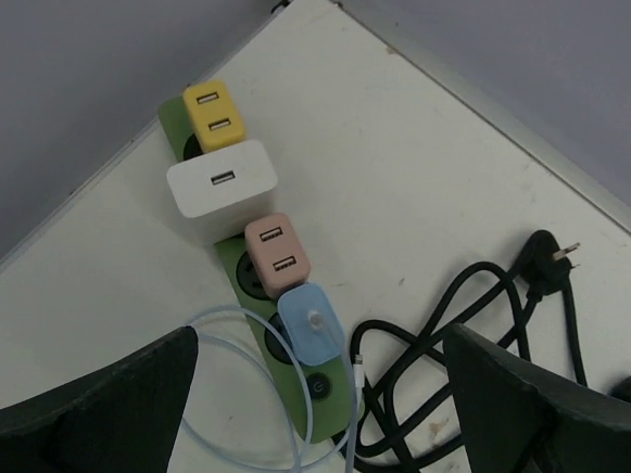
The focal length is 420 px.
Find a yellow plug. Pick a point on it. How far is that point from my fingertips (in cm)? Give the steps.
Where the fingertips would meet: pixel (321, 333), depth ≈ 14.8 cm
Yellow plug: pixel (213, 114), depth ≈ 24.2 cm
Forward = object depth - fingertip depth = 24.2 - 14.8 = 9.4 cm
Right of the fingertips ≈ -6.7 cm
Down from the fingertips ≈ -11.0 cm
Straight-line distance = sqrt(forward^2 + right^2 + down^2) = sqrt(9.4^2 + (-6.7)^2 + (-11.0)^2) = 15.9 cm
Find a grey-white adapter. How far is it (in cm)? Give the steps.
Pixel: (223, 187)
Edges: (179, 210), (274, 171)
Span in the image = sqrt((274 - 179)^2 + (210 - 171)^2) = 103 px
Real span ≈ 5.4 cm
Depth = focal length * real span / span in the image = 420 * 5.4 / 103 = 22.0 cm
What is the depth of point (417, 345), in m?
0.295
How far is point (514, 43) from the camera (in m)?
0.323
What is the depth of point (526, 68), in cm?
33.3
